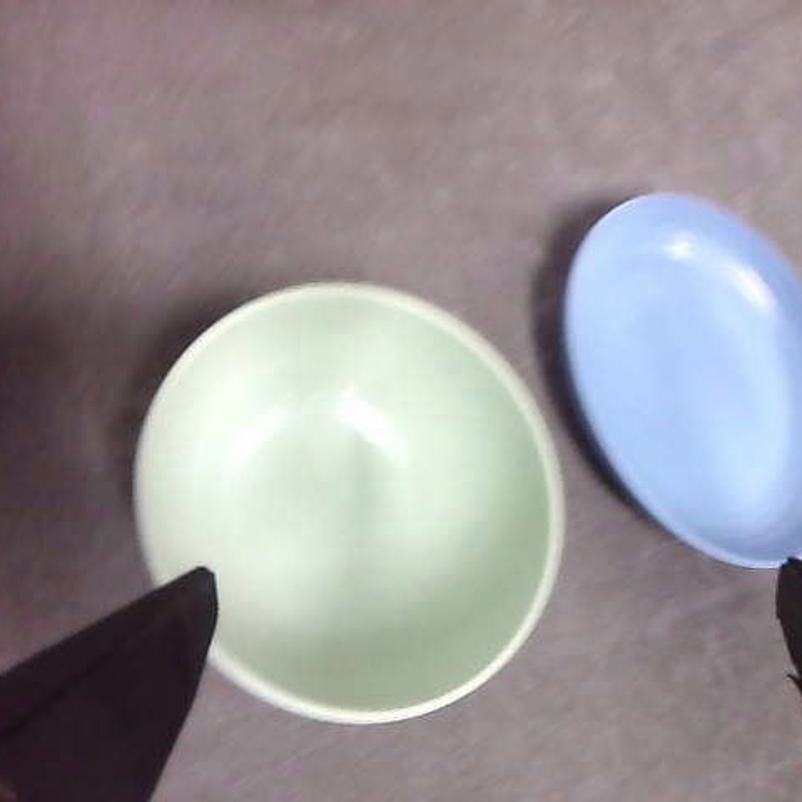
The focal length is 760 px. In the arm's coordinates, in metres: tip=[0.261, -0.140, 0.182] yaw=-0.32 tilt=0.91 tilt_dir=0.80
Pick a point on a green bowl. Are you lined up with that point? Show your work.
Green bowl: at (345, 455)
Spot straight below the gripper: (261, 673)
Error right in the picture ≈ 0.020 m
Error up in the picture ≈ 0.079 m
Picture right, in the arm's axes = (cos(yaw), sin(yaw)) = (cos(-0.32), sin(-0.32)) = (0.949, -0.315)
Picture up, in the arm's axes = (-sin(yaw), cos(yaw)) = (0.315, 0.949)
Move = error right · picture right + error up · picture up = 0.020 · (0.949, -0.315) + 0.079 · (0.315, 0.949) = (0.044, 0.069) m
Target = tip + move = (0.261, -0.140) + (0.044, 0.069) = (0.305, -0.071) m
Distance to move = √(0.044² + 0.069²) = 0.082 m
Lined up (within 0.02 m)? 0.082 ≥ 0.02, so no
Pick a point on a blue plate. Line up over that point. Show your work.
Blue plate: at (709, 371)
Spot straight below the gripper: (261, 673)
Error right in the picture ≈ 0.217 m
Error up in the picture ≈ 0.162 m
Picture right, in the arm's axes = (cos(yaw), sin(yaw)) = (cos(-0.32), sin(-0.32)) = (0.949, -0.315)
Picture up, in the arm's axes = (-sin(yaw), cos(yaw)) = (0.315, 0.949)
Move = error right · picture right + error up · picture up = 0.217 · (0.949, -0.315) + 0.162 · (0.315, 0.949) = (0.257, 0.085) m
Target = tip + move = (0.261, -0.140) + (0.257, 0.085) = (0.518, -0.055) m
Distance to move = √(0.257² + 0.085²) = 0.271 m
Lined up to begin with (within 0.02 m)? 0.271 ≥ 0.02, so no
